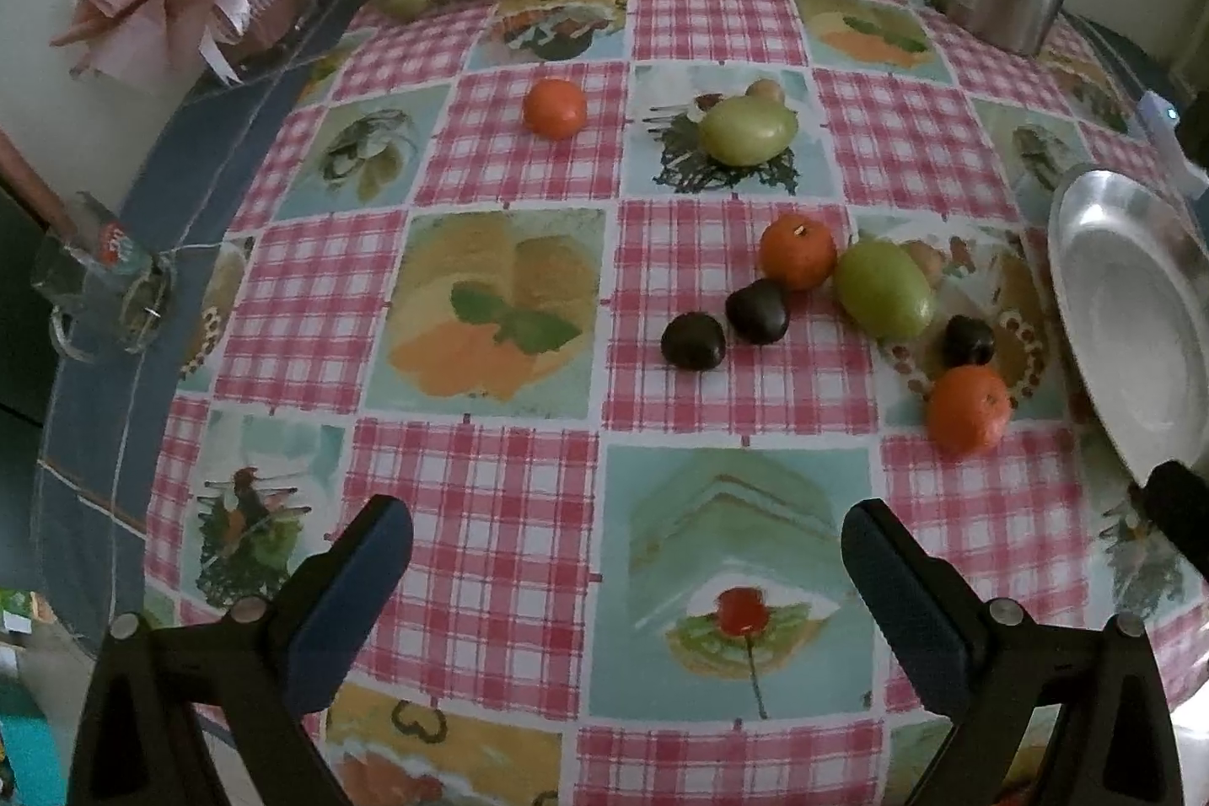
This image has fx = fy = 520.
| true width of the dark fruit at pixel (690, 341) | 3 centimeters |
| Distance (the dark fruit at pixel (690, 341), the green fruit at pixel (883, 288)) | 9 centimeters |
| the orange at pixel (967, 406) observed depth | 18 centimeters |
| range to the dark fruit at pixel (690, 341) | 21 centimeters |
